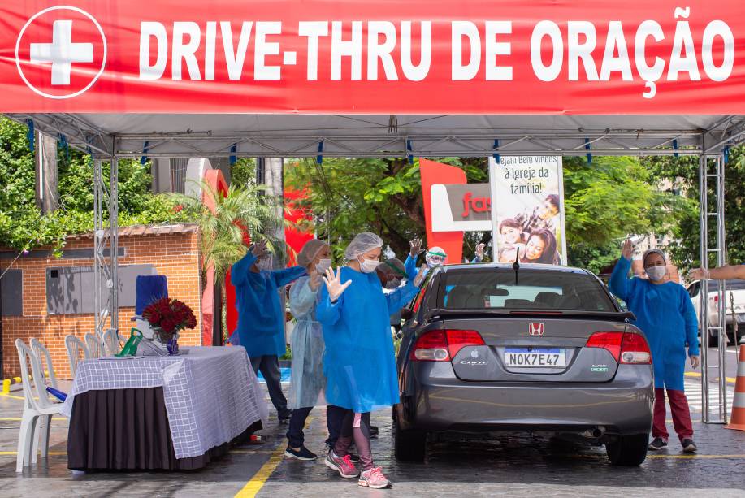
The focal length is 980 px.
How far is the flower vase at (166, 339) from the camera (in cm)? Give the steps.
Opposite edges: (152, 327), (177, 352)
Real size ≈ 29.4 cm
Size in pixels = √((177 − 152)² + (352 − 327)²) = 35 px
Distance = focal length × real size ÷ size in pixels = 980 × 29.4 ÷ 35 = 823.2 cm
